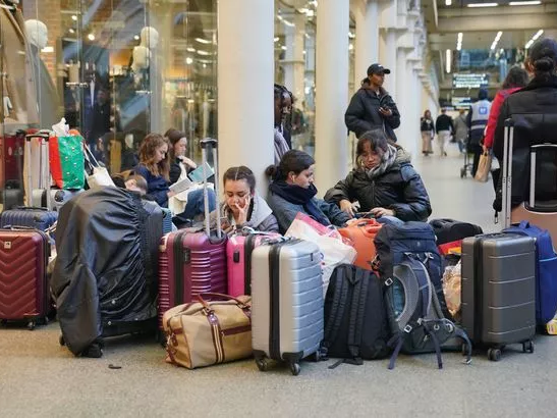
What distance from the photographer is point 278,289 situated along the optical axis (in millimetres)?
4067

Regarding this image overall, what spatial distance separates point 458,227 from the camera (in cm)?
597

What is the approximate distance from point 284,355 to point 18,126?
602 cm

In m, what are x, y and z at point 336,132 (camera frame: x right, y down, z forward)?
(0.81, -1.08, 11.11)

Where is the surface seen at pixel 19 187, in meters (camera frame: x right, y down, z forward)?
(-2.90, -0.25, 8.85)

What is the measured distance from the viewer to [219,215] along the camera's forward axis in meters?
4.68

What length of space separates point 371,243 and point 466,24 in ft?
107

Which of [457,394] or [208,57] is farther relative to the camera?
[208,57]

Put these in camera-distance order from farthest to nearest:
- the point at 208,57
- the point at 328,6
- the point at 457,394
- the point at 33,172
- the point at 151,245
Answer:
the point at 208,57 → the point at 328,6 → the point at 33,172 → the point at 151,245 → the point at 457,394

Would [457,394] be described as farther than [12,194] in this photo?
No

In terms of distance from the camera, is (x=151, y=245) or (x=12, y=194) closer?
(x=151, y=245)

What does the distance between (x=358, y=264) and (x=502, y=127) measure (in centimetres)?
157

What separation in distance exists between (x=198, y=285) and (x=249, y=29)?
7.48 ft

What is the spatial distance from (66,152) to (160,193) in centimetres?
105

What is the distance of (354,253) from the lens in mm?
4840

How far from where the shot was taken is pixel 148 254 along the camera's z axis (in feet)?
15.7

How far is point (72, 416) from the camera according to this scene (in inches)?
140

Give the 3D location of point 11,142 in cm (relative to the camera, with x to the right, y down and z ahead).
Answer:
(-300, -75, 888)

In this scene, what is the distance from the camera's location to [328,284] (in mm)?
4554

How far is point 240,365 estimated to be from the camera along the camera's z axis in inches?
170

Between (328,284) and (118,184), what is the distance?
9.61 ft

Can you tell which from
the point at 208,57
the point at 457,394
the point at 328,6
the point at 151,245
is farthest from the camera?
the point at 208,57

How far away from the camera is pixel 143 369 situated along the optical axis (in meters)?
4.28
